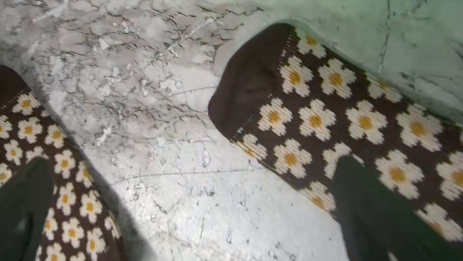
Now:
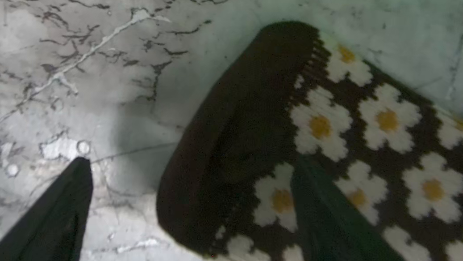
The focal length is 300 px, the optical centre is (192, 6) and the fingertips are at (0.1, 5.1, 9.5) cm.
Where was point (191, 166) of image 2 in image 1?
[223, 93]
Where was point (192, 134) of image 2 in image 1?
[225, 77]
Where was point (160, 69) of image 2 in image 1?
[217, 47]
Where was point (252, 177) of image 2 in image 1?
[258, 103]
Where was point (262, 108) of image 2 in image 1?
[263, 66]
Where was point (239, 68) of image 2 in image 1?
[249, 44]
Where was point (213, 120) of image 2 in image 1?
[236, 70]
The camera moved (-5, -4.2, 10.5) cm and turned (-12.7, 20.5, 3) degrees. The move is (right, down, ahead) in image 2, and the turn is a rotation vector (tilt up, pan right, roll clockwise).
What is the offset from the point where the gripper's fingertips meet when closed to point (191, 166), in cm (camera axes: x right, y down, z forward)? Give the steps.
In image 1: (223, 93)
Lens distortion: small
Without the rotation = (223, 93) rotated by (12.7, -20.5, -3) degrees = (117, 26)
Shift in y = 26 − 166 = -140 px
Pixels from centre = 26 − 6 = 20 px
Depth = (focal length × move down − pixels from centre × move ahead) / shift = (300 × (-4.2) − 20 × 10.5) / (-140) = (-1260 − 210) / (-140) = -1470 / (-140) = 10.5 cm
Right of the camera ≈ 0.0 cm
Down from the camera ≈ 5.2 cm
From the fingertips = (right, down, depth) − fingertips = (0.0, 5.2, 10.5) − (0.1, 5.1, 9.5) = (-0.1, 0.1, 1.0) cm
Between the fingers? maybe
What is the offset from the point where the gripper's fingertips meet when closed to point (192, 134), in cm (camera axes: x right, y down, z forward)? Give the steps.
In image 1: (225, 77)
Lens distortion: small
Without the rotation = (225, 77) rotated by (12.7, -20.5, -3) degrees = (118, 10)
Shift in y = 10 − 134 = -124 px
Pixels from centre = 10 − 6 = 4 px
Depth = (focal length × move down − pixels from centre × move ahead) / shift = (300 × (-4.2) − 4 × 10.5) / (-124) = (-1260 − 42) / (-124) = -1302 / (-124) = 10.5 cm
Right of the camera ≈ 0.0 cm
Down from the camera ≈ 4.2 cm
From the fingertips = (right, down, depth) − fingertips = (0.0, 4.2, 10.5) − (0.1, 5.1, 9.5) = (-0.1, -0.9, 1.0) cm
Between the fingers? maybe
